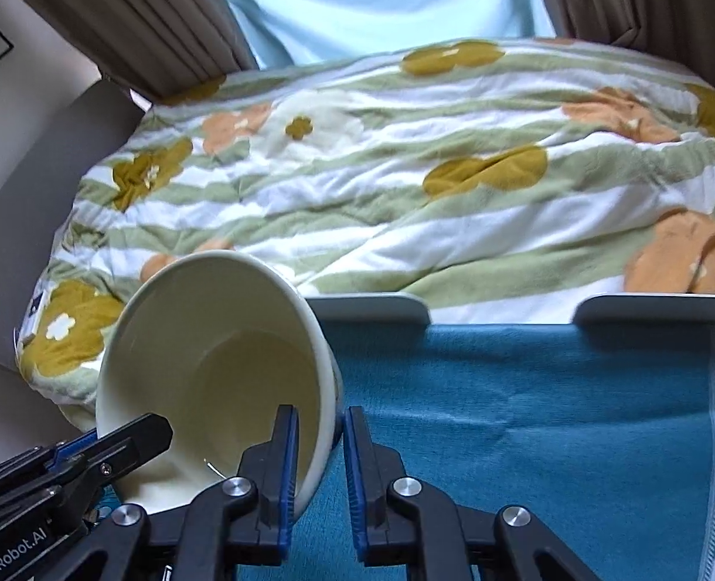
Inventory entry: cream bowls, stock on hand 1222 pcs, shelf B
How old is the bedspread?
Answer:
Can't tell from the photo
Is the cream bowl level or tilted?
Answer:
Tilted
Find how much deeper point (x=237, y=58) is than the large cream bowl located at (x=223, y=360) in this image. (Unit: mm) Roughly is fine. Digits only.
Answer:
931
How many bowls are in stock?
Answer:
1222 pcs
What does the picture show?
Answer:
Black gripper fingers are next to a cream bowl over a blue surface, with a striped floral bedspread behind.
